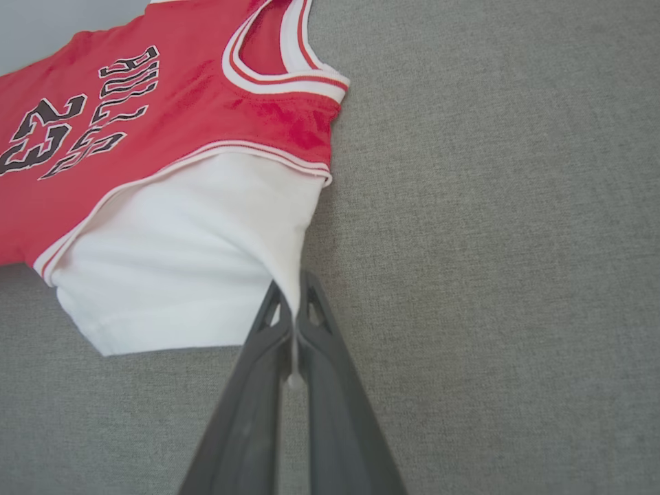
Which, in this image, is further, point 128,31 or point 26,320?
point 128,31

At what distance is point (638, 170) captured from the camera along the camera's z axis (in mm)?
165

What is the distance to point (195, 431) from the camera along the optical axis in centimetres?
16.0

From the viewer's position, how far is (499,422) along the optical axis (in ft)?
0.46

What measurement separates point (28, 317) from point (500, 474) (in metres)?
0.27

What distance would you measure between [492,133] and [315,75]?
0.11 metres

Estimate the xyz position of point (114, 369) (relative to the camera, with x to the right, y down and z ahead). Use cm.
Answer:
(-11.9, 6.7, 17.7)

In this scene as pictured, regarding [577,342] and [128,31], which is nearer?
[577,342]

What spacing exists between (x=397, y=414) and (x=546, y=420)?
0.186ft

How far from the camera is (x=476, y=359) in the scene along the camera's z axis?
0.483ft

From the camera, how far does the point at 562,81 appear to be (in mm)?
190

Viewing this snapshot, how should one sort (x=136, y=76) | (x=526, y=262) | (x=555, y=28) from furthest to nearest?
(x=136, y=76) → (x=555, y=28) → (x=526, y=262)

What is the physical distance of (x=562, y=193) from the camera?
167 millimetres

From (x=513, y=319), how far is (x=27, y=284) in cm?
28.5

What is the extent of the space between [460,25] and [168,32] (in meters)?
0.24

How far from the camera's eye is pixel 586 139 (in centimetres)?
17.5

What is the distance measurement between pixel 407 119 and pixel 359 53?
2.69 inches

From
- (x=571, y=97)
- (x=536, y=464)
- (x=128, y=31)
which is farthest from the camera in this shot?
(x=128, y=31)

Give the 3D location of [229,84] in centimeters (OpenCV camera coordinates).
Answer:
(-6.8, -11.0, 22.3)

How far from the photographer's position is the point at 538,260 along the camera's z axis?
6.20 inches

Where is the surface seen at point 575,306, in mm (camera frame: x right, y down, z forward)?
(104, 25, 149)

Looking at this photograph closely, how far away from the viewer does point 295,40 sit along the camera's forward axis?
0.790 feet
